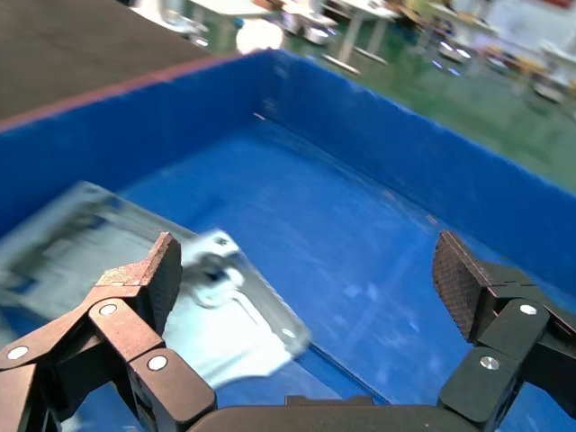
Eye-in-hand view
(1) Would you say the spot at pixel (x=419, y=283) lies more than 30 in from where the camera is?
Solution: No
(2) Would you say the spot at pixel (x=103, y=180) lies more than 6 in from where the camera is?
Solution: Yes
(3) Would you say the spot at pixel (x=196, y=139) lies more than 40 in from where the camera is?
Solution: No
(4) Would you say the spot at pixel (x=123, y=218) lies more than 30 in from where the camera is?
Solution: No
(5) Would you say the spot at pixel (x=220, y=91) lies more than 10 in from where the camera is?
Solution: Yes
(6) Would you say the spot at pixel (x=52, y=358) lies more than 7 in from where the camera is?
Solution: No
